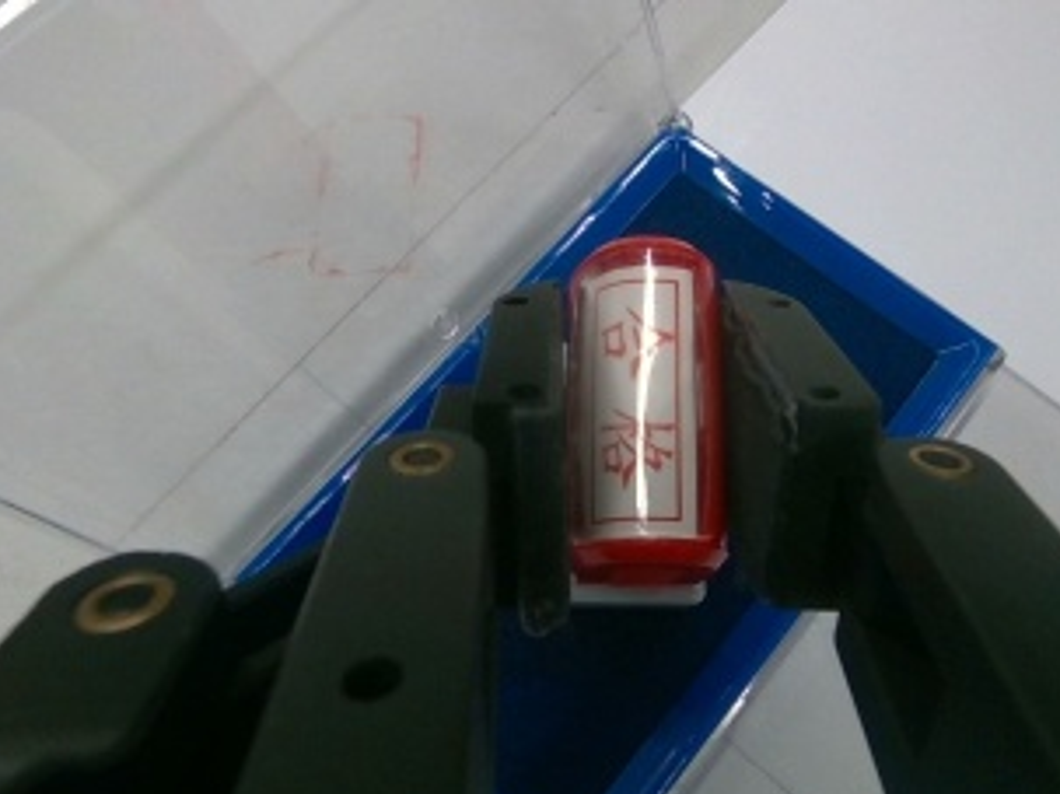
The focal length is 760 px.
* **closer to viewer the white label vs the tray:** white label
* **dist the tray near (879,330) to the white label near (645,410) (centimeters):** 7
* **the white label estimated length (centimeters):** 4
